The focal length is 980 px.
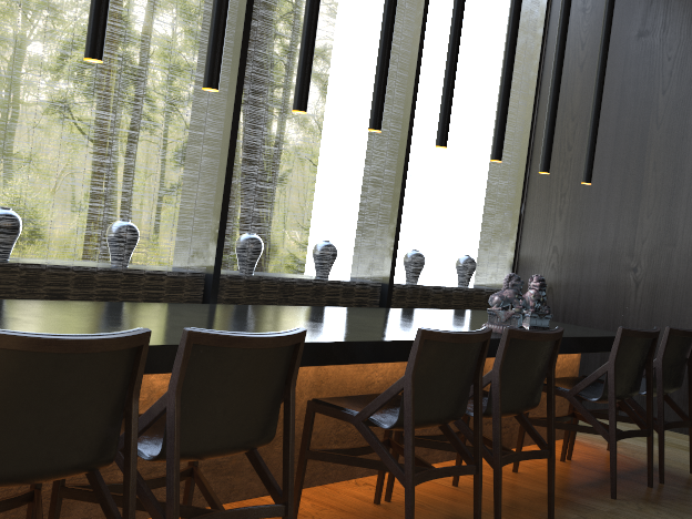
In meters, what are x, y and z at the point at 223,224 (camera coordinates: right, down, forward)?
(-0.65, -0.19, 5.32)

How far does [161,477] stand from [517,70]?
210 inches

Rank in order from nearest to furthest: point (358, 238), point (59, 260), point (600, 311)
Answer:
point (59, 260), point (358, 238), point (600, 311)

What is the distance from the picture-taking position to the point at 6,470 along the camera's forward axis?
2372mm

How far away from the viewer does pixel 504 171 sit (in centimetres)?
765

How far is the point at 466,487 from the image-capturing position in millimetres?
4566

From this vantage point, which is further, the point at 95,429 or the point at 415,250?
the point at 415,250

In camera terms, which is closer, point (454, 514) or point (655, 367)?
point (454, 514)

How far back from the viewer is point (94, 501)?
2926mm

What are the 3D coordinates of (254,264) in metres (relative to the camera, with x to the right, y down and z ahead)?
(-0.52, 0.03, 5.70)

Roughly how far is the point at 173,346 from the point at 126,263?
187 cm

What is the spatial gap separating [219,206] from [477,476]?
2247 mm

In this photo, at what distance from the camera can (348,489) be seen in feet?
14.2

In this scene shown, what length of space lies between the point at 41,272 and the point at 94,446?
227cm

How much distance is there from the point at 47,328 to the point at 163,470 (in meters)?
0.76

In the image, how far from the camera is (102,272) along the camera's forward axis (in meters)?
4.88

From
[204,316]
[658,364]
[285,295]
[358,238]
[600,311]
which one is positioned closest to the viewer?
[204,316]

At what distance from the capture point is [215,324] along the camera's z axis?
388 centimetres

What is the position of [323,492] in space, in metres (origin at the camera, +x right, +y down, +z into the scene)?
(-0.09, 1.00, 4.22)

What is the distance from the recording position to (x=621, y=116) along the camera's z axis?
7053mm

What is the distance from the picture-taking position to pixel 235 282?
5531 millimetres

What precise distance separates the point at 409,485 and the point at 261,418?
742mm

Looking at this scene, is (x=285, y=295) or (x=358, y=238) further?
(x=358, y=238)
